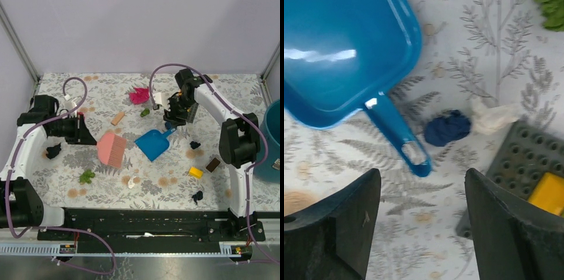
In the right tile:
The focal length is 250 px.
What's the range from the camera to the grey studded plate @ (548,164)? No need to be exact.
Around 233 millimetres

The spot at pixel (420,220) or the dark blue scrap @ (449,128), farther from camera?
The spot at pixel (420,220)

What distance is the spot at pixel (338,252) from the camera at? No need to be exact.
Around 82 millimetres

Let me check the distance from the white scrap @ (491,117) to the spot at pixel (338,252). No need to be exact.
Around 158 millimetres

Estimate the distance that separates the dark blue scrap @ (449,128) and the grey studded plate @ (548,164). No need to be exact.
Around 107 millimetres

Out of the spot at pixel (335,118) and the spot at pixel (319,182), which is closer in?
The spot at pixel (335,118)

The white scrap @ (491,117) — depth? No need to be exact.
Around 205 millimetres

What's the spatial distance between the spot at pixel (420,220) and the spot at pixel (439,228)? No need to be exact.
Around 22 millimetres

